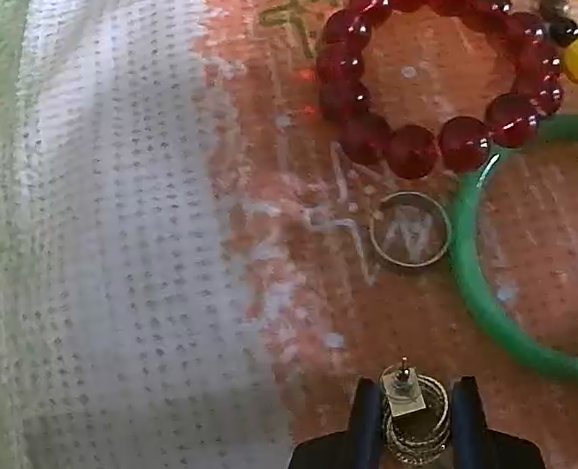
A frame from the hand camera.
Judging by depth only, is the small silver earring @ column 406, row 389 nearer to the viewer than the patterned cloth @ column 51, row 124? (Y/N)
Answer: Y
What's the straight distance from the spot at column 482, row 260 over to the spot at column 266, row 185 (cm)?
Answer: 5.8cm
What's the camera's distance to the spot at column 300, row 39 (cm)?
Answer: 15.4cm
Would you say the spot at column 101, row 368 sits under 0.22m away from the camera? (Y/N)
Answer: Y
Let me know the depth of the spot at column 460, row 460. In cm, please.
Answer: 8.7cm
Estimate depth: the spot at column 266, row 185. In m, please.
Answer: 0.140m
